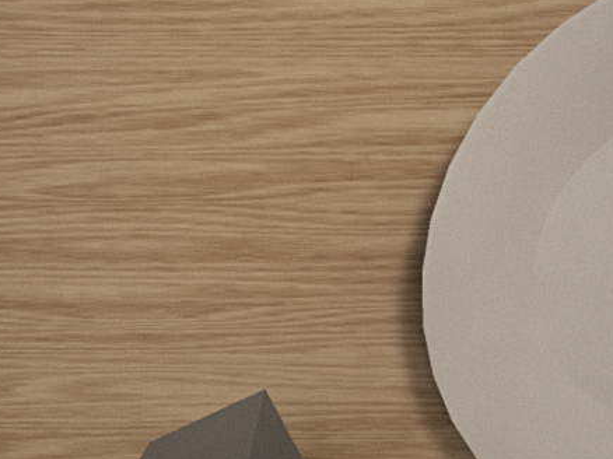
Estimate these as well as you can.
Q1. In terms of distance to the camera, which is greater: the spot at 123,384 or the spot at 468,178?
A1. the spot at 123,384

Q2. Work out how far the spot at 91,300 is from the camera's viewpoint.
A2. 225 millimetres

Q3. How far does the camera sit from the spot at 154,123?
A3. 214 millimetres

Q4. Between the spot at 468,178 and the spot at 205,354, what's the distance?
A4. 133 millimetres

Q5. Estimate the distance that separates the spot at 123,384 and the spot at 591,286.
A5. 205 millimetres

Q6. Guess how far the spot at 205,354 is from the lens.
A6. 227 millimetres

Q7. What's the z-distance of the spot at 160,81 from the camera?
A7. 212 millimetres

